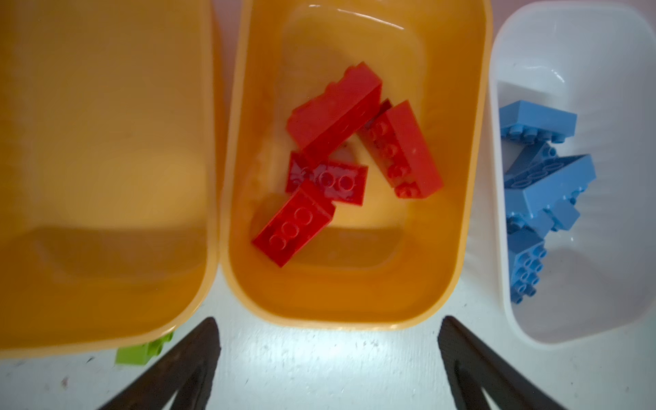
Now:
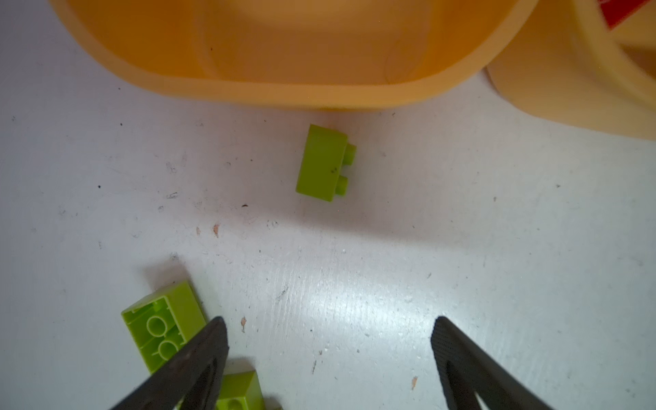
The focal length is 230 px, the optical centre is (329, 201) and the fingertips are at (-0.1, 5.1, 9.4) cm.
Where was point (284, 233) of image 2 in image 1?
[130, 373]
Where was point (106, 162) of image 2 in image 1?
out of view
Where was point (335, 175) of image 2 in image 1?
[145, 347]
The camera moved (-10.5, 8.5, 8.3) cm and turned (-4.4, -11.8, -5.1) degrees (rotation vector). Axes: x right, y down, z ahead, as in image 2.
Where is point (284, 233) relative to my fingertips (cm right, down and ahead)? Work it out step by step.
In image 1: (130, 373)
Lens distortion: small
Corrected for the turn = (130, 373) rotated by (4.4, 11.8, 5.1) degrees = (197, 313)
Disparity in x = 197 - 284 = -87 px
Pixels from centre = 197 - 329 = -132 px
Depth = (focal length * move right - pixels from centre * move ahead) / disparity = (230 * (-10.5) - (-132) * 8.3) / (-87) = (-2415 - (-1095.6)) / (-87) = -1319.4 / (-87) = 15.2 cm
Right of the camera = (x - centre x) * depth / focal length = (284 - 329) * 15.2 / 230 = -3.0 cm
Down from the camera = (y - centre y) * depth / focal length = (233 - 201) * 15.2 / 230 = 2.1 cm
Offset = (right, down, depth) - fingertips = (-3.0, 2.1, 15.2) - (-0.1, 5.1, 9.4) = (-2.9, -3.0, 5.8) cm
Is that point where the fingertips would close? no
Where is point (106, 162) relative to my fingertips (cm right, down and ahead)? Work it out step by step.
In image 1: out of view, so can't triangulate
Estimated depth ≈ 15.0 cm
Right of the camera ≈ -14.6 cm
Down from the camera ≈ -2.4 cm
Offset = (right, down, depth) - fingertips = (-14.6, -2.4, 15.0) - (-0.1, 5.1, 9.4) = (-14.5, -7.5, 5.6) cm
Is that point where the fingertips would close? no
